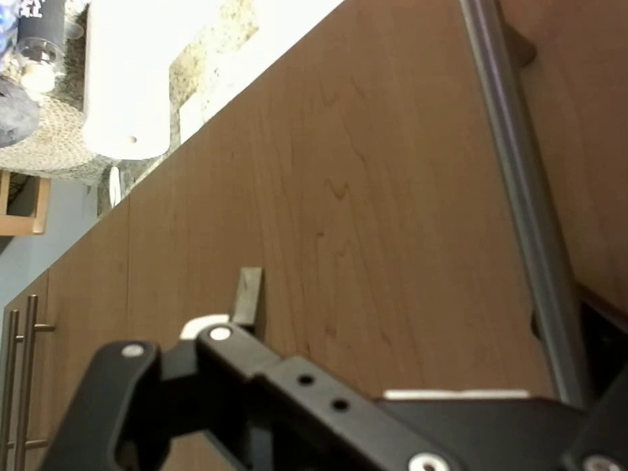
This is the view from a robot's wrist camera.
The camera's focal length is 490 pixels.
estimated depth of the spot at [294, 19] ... 73 cm
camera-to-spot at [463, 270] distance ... 18 cm
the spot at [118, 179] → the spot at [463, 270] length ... 138 cm
